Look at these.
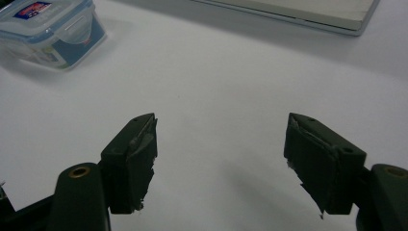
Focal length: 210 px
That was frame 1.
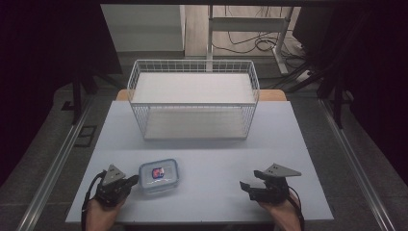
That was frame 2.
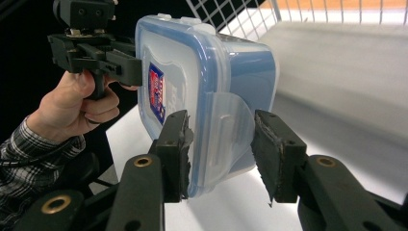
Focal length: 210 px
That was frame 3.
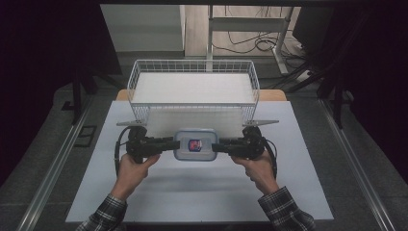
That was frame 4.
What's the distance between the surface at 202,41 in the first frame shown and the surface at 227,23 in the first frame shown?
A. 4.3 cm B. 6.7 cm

A. 4.3 cm

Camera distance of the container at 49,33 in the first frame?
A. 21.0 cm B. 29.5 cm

A. 21.0 cm

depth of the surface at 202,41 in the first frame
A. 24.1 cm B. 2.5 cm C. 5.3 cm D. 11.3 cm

A. 24.1 cm

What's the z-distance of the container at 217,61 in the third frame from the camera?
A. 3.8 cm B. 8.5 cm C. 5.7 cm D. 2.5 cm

B. 8.5 cm

